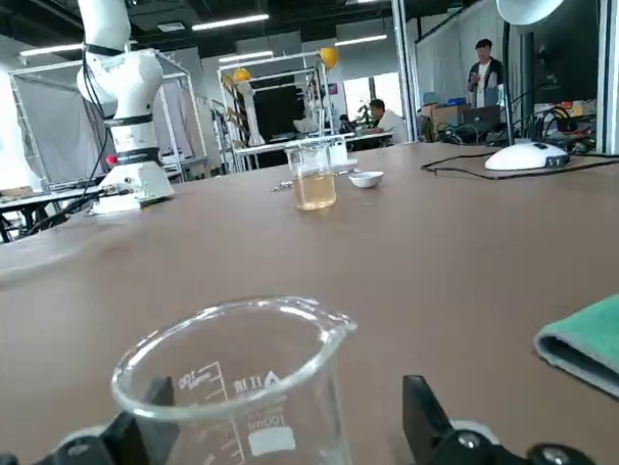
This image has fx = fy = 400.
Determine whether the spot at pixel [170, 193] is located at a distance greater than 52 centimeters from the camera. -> yes
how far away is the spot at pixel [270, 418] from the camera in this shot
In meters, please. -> 0.107 meters
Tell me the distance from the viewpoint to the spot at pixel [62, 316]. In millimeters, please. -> 353 millimeters
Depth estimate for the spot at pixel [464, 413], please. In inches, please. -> 6.4 inches
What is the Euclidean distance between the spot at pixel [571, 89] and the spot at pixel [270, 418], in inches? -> 58.4 inches
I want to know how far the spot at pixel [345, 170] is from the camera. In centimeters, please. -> 115.2 centimeters
